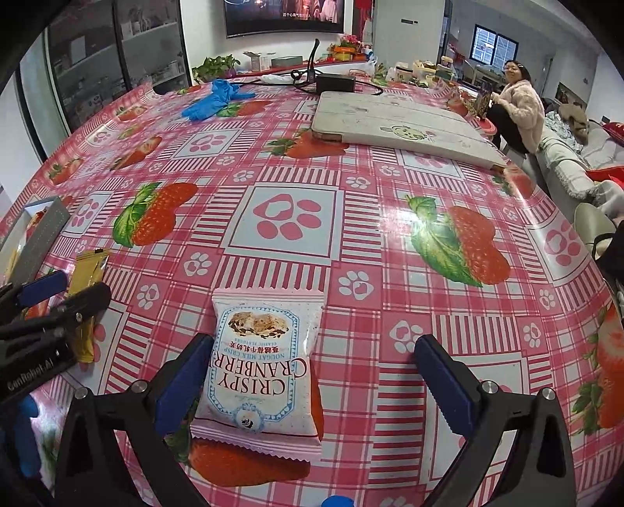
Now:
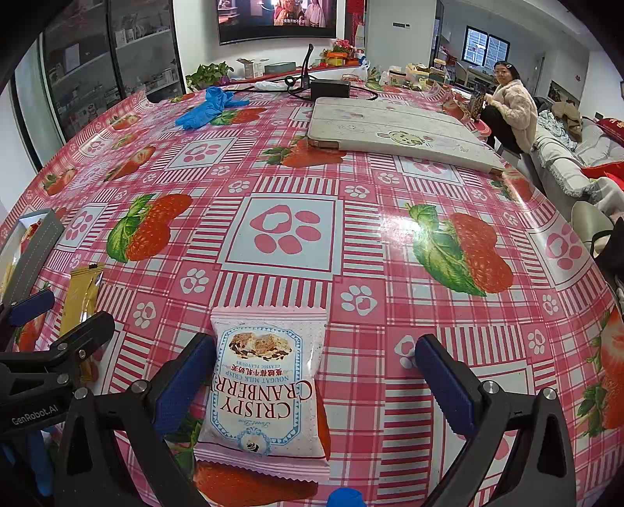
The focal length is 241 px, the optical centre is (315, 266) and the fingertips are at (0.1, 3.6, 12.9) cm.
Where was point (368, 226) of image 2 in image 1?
[367, 215]
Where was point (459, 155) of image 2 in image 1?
[461, 150]
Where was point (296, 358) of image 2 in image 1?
[293, 337]
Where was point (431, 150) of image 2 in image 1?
[433, 145]
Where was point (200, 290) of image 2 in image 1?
[202, 273]
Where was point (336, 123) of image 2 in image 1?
[340, 117]
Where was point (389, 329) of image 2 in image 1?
[385, 314]
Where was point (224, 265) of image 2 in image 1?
[226, 249]
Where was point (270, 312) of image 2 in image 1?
[269, 293]
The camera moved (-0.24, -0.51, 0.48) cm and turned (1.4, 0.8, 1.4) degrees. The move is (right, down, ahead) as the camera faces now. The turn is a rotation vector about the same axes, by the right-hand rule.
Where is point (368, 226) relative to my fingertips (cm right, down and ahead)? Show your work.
In image 1: (367, 215)
Lens distortion: small
Without the rotation = (367, 215) rotated by (-1.4, -0.8, -1.4) degrees = (362, 220)
Disparity in x = 362 − 368 = -6 px, too small to triangulate
Depth by eye ≈ 16.0 cm
Right of the camera ≈ 3.6 cm
Down from the camera ≈ -2.8 cm
Offset = (right, down, depth) − fingertips = (3.6, -2.8, 16.0) − (0.1, 3.6, 12.9) = (3.5, -6.4, 3.1) cm
Would the fingertips close on that exact spot? no
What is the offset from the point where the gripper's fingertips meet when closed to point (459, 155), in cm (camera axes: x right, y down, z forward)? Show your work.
In image 1: (461, 150)
Lens distortion: too large to triangulate
Depth by eye ≈ 21.7 cm
Right of the camera ≈ 16.4 cm
Down from the camera ≈ -12.7 cm
Offset = (right, down, depth) − fingertips = (16.4, -12.7, 21.7) − (0.1, 3.6, 12.9) = (16.3, -16.3, 8.8) cm
Would the fingertips close on that exact spot? no
